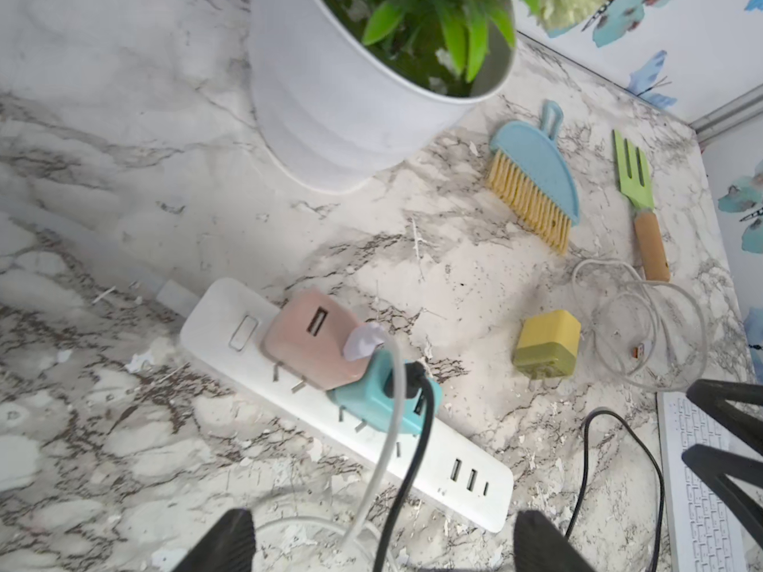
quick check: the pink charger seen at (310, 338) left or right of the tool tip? left
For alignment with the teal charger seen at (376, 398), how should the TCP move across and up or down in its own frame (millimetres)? 2 millimeters left, 25 millimeters down
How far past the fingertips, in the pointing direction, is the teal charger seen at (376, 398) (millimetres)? about 74 millimeters
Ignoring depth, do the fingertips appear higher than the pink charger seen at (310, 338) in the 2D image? no
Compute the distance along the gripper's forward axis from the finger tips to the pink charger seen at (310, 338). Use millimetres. about 77 millimeters
